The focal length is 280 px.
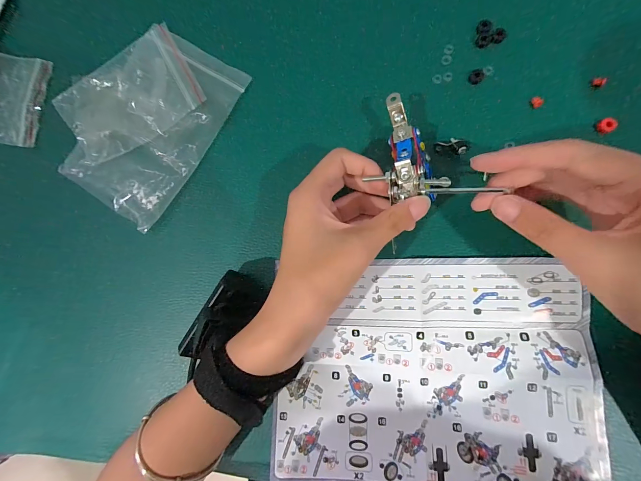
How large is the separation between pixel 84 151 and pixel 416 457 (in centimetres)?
37.7

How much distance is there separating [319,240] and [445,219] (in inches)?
4.56

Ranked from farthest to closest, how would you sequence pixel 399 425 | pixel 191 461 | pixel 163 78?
1. pixel 163 78
2. pixel 399 425
3. pixel 191 461

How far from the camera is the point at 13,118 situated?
0.955 feet

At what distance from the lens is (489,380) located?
8.06 inches

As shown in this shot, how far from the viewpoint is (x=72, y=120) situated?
0.267 meters

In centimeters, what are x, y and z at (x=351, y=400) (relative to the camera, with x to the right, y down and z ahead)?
(2.4, 12.4, 22.1)

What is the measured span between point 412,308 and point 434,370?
0.048 m

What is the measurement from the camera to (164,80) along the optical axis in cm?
25.4

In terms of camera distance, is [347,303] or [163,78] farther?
[163,78]

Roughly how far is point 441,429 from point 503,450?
4.2 cm

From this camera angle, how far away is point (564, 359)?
0.649 ft

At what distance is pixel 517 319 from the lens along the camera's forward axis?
0.677 ft

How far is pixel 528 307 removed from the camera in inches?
8.08

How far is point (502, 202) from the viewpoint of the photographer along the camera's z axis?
168mm

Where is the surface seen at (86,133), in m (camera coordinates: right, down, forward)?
(-0.214, -0.098, 0.260)

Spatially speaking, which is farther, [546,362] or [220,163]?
[220,163]

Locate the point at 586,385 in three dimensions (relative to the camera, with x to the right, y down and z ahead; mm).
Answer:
(181, 98, 193)

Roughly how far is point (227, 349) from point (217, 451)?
0.275 ft

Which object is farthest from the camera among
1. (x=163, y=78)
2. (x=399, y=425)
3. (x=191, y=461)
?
(x=163, y=78)

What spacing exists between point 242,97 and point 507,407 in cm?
32.1

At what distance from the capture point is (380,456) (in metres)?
0.214

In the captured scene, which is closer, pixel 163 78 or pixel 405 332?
pixel 405 332
